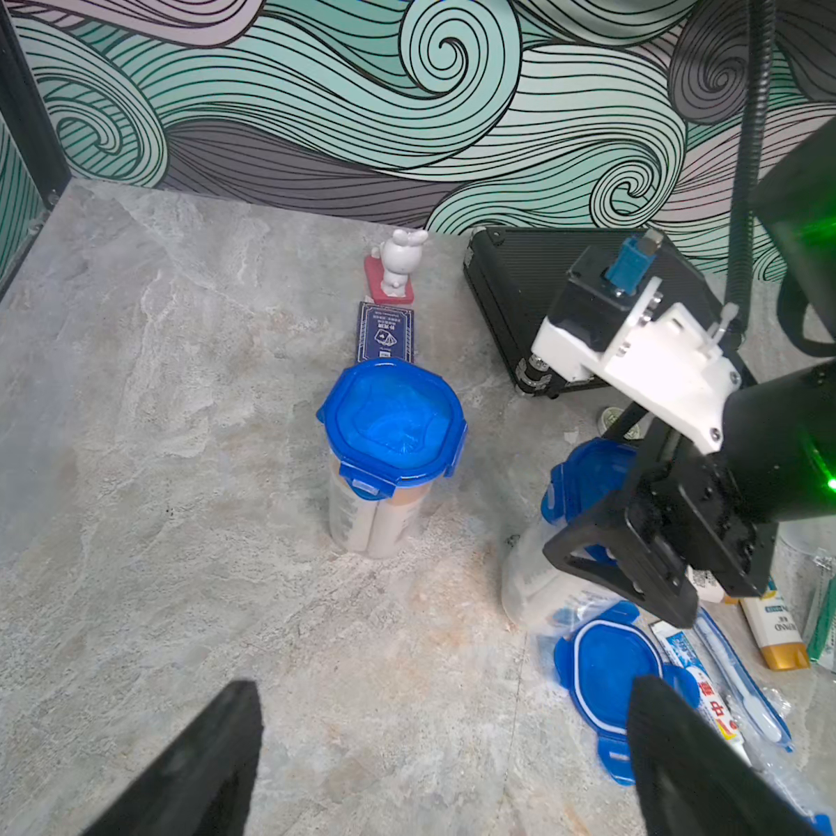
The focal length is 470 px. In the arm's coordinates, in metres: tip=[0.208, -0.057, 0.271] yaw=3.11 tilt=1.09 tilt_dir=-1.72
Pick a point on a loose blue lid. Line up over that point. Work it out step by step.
Loose blue lid: at (607, 667)
Spot straight below the gripper: (352, 750)
Error right in the picture ≈ 0.189 m
Error up in the picture ≈ 0.051 m
Picture right, in the arm's axes = (cos(yaw), sin(yaw)) = (cos(3.11), sin(3.11)) = (-1.000, 0.032)
Picture up, in the arm's axes = (-sin(yaw), cos(yaw)) = (-0.032, -1.000)
Move = error right · picture right + error up · picture up = 0.189 · (-1.000, 0.032) + 0.051 · (-0.032, -1.000) = (-0.191, -0.045) m
New position = tip + move = (0.208, -0.057) + (-0.191, -0.045) = (0.017, -0.102) m
Length of the move = √((-0.191)² + (-0.045)²) = 0.196 m
Lined up already (within 0.02 m)? 0.196 ≥ 0.02, so no
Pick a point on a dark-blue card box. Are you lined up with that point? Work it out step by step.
Dark-blue card box: at (384, 332)
Spot straight below the gripper: (352, 750)
Error right in the picture ≈ -0.005 m (measured in the arm's xy plane; from this camera angle, the point appears right of the landing spot)
Error up in the picture ≈ 0.338 m
Picture right, in the arm's axes = (cos(yaw), sin(yaw)) = (cos(3.11), sin(3.11)) = (-1.000, 0.032)
Picture up, in the arm's axes = (-sin(yaw), cos(yaw)) = (-0.032, -1.000)
Move = error right · picture right + error up · picture up = -0.005 · (-1.000, 0.032) + 0.338 · (-0.032, -1.000) = (-0.006, -0.338) m
New position = tip + move = (0.208, -0.057) + (-0.006, -0.338) = (0.202, -0.395) m
Length of the move = √((-0.006)² + (-0.338)²) = 0.338 m
Lined up (within 0.02 m)? 0.338 ≥ 0.02, so no
